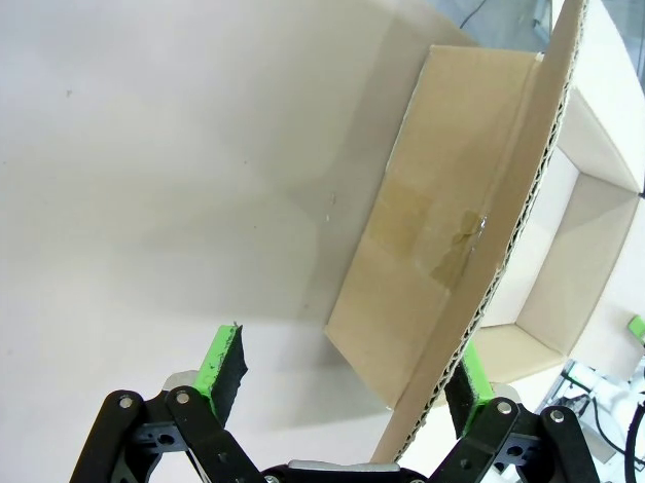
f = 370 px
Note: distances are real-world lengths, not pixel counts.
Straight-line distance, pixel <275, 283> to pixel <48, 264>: 164 mm.
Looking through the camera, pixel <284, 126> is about 236 mm away.
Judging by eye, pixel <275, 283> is 280 mm from the camera.
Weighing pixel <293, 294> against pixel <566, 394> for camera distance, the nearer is pixel <293, 294>.
